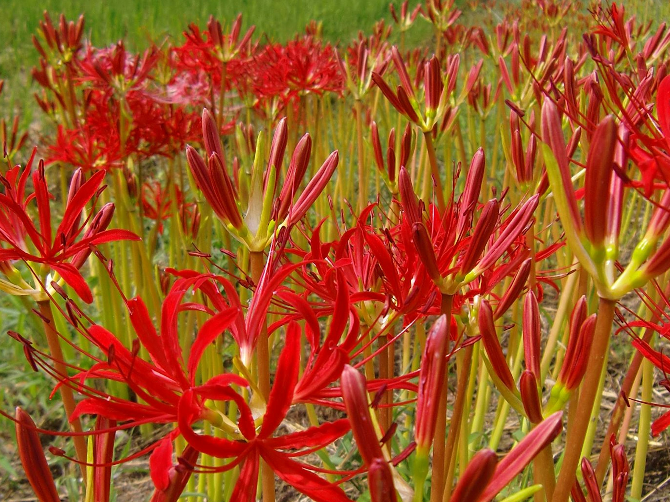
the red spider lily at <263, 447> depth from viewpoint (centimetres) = 41.0
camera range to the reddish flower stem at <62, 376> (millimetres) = 416
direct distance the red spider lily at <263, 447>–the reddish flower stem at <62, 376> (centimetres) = 8.8
